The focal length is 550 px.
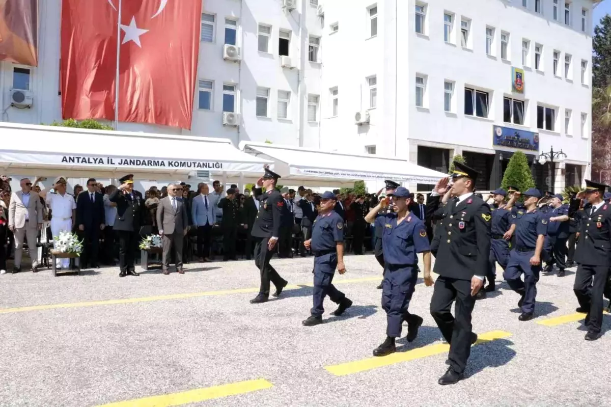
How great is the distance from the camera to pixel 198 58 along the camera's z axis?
25.3 m

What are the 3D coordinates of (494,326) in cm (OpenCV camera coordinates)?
(246, 160, 717)

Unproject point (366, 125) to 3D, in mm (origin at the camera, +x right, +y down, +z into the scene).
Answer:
(3099, -3960, 27781)

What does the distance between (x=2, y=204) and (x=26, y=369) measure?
25.5 ft

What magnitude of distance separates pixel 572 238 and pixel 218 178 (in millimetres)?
11037

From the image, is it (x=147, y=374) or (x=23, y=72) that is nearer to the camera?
(x=147, y=374)

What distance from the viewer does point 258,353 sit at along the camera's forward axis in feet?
18.7

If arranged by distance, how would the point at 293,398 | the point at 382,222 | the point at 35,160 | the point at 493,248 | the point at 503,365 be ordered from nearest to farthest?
1. the point at 293,398
2. the point at 503,365
3. the point at 382,222
4. the point at 493,248
5. the point at 35,160

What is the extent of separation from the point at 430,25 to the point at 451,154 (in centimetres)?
658

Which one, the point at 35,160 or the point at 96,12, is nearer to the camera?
the point at 35,160

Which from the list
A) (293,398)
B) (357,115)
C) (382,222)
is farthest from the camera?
(357,115)

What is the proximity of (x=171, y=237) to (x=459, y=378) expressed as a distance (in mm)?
7962

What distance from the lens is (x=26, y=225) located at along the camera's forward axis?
11570 millimetres

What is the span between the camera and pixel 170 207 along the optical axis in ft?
37.9

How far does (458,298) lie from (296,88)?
2486cm

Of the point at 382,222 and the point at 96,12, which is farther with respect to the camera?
the point at 96,12

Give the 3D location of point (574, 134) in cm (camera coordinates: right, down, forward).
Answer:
(1776, -455, 3638)

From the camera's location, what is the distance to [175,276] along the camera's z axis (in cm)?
1120

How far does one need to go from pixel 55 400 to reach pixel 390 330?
10.5ft

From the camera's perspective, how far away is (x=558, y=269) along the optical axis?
46.0ft

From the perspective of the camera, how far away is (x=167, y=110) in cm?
2391

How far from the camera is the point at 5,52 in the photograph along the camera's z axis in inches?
802

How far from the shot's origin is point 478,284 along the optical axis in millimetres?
4902
